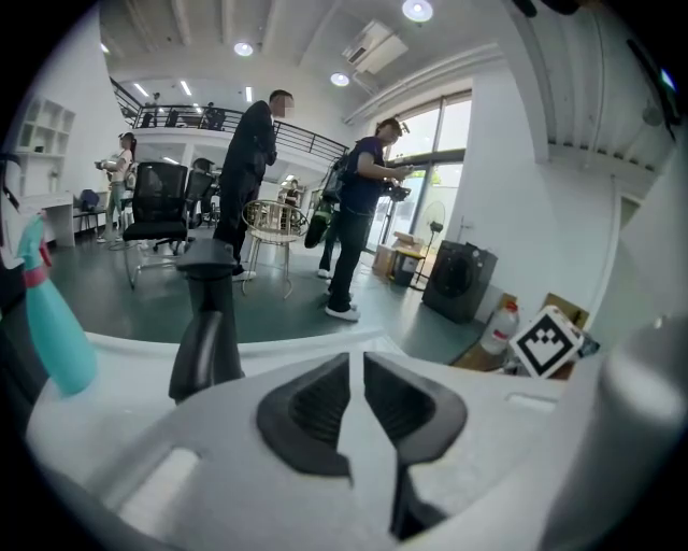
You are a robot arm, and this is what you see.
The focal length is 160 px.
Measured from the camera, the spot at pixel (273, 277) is 1.6 m away.
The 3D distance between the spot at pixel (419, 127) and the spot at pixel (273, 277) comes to 4.6 m.
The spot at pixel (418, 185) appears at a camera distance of 3.2 m.
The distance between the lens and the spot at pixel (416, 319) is 1.5 m.
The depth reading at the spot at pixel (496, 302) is 1.6 m.
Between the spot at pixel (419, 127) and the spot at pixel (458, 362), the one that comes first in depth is the spot at pixel (458, 362).
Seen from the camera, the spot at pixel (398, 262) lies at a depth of 2.4 m.
